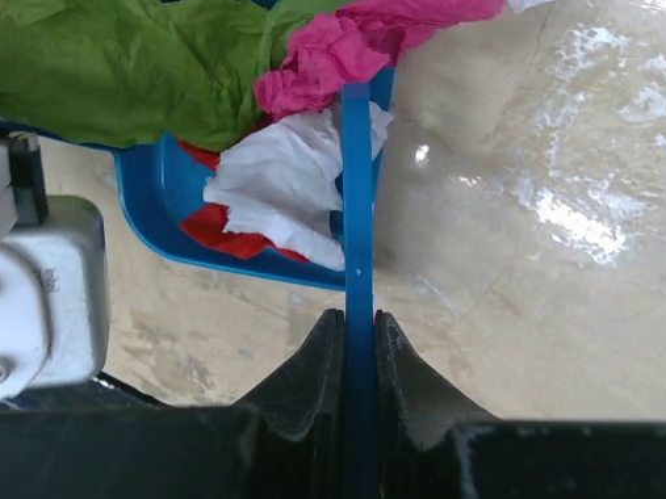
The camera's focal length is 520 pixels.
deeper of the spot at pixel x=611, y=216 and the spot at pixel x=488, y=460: The spot at pixel x=611, y=216.
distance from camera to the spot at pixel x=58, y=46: 193 mm.
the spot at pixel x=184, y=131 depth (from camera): 210 mm.
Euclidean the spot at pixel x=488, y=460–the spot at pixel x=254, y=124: 186 mm.
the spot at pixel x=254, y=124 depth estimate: 202 mm.
